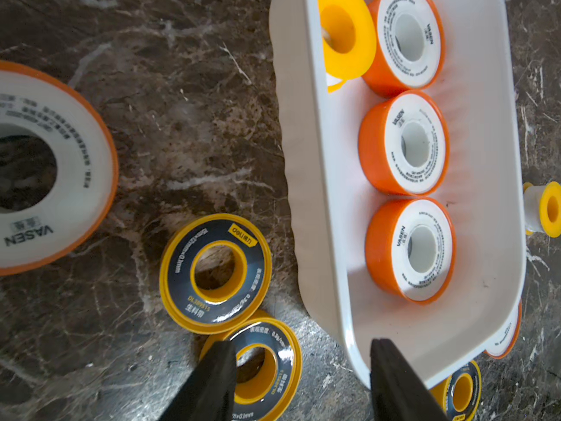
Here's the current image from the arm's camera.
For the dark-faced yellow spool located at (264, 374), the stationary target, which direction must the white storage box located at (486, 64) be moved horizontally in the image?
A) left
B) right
A
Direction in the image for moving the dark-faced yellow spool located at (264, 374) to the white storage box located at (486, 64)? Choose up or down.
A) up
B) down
A
